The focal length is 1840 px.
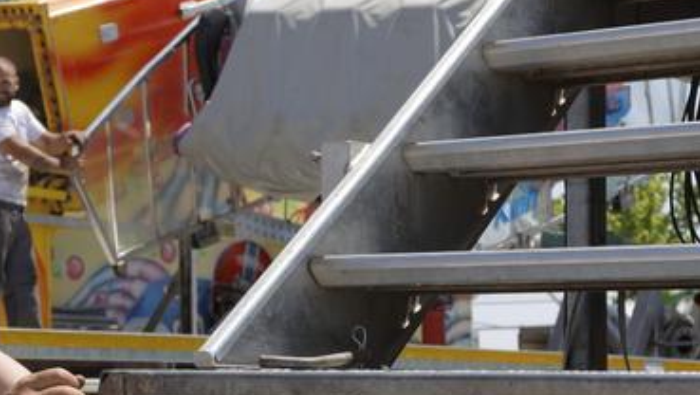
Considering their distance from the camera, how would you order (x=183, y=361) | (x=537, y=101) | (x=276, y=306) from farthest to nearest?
(x=183, y=361) > (x=537, y=101) > (x=276, y=306)

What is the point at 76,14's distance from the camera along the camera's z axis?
9.94 m

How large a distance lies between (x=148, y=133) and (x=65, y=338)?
2327mm

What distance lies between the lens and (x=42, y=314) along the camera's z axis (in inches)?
400

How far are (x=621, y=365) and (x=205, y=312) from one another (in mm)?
2925

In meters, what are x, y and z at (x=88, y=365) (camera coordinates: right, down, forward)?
(-1.12, 0.72, 7.87)

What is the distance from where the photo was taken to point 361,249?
153 inches

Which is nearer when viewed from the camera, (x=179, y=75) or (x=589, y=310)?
(x=589, y=310)

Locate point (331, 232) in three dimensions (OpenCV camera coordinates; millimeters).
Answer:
(-39, 73, 3816)

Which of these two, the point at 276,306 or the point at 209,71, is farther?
the point at 209,71

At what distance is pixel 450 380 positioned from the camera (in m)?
2.92

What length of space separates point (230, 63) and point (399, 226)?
5465mm

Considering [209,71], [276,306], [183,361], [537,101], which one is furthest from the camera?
[209,71]

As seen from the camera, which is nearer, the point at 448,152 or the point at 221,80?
the point at 448,152

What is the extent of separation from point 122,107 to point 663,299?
791cm

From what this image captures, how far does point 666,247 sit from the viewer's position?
355 centimetres

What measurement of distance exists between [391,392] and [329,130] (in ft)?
20.4

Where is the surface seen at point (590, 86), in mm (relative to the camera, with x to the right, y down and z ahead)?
(607, -279, 4661)

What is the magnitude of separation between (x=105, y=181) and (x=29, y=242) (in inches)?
20.3

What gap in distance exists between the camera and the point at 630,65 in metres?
4.16

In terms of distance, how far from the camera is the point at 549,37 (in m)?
4.21

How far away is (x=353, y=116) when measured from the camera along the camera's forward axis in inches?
360

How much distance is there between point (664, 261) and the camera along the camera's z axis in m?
3.55
